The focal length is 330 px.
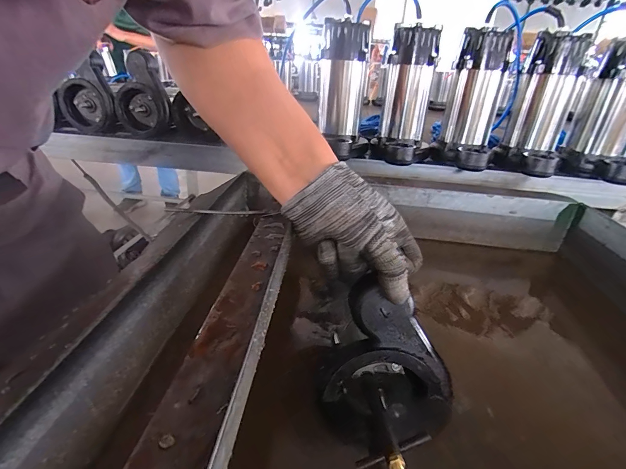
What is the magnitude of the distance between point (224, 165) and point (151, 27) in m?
0.43

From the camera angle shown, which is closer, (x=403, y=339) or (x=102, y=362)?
(x=102, y=362)

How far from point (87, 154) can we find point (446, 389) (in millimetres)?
824

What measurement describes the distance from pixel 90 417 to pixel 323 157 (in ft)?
0.85

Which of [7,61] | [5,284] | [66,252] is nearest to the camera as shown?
[7,61]

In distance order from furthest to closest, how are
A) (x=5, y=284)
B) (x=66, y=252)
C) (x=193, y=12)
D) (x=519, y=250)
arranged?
(x=519, y=250) → (x=66, y=252) → (x=5, y=284) → (x=193, y=12)

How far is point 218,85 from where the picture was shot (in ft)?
0.99

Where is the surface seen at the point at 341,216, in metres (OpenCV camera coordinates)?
(0.023, -0.015, 0.263)

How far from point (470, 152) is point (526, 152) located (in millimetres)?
129

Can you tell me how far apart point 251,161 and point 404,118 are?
1.488ft

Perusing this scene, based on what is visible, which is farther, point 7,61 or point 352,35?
point 352,35

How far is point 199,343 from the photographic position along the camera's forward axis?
0.22 m

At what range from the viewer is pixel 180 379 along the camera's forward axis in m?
0.19

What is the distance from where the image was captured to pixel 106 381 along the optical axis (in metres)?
0.24

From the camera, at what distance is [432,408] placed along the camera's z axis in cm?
29.2

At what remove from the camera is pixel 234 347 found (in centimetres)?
21.4

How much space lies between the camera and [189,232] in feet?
1.16

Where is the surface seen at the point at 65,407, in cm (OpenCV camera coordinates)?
(-15.5, 10.8, 20.4)

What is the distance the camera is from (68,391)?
0.673 ft

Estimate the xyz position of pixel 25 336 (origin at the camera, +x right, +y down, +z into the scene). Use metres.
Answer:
(-0.335, 0.120, 0.380)

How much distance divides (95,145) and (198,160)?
0.763ft

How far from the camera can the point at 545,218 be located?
0.55 meters
